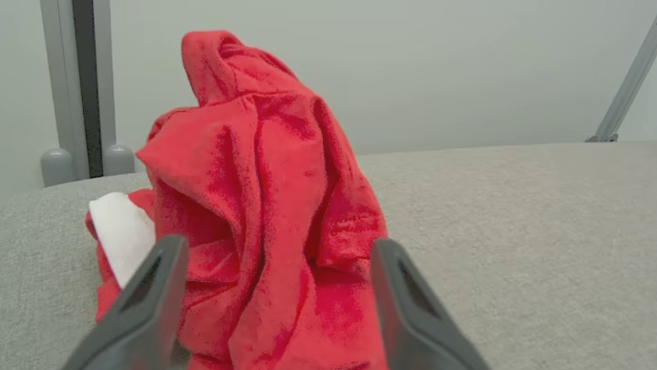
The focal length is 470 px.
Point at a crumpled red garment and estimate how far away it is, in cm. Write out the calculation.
Pixel: (258, 173)
Opposite edges: (182, 344), (356, 163)
Size in the image = √((356 - 182)² + (344 - 163)²) = 251 px
Real size ≈ 9.4 cm
Distance = focal length × real size / size in the image = 470 × 9.4 / 251 = 17.6 cm
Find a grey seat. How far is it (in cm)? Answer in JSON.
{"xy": [630, 317], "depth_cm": 25.6}
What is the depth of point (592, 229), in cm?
33.5
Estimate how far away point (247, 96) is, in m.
0.18
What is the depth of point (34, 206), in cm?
32.0
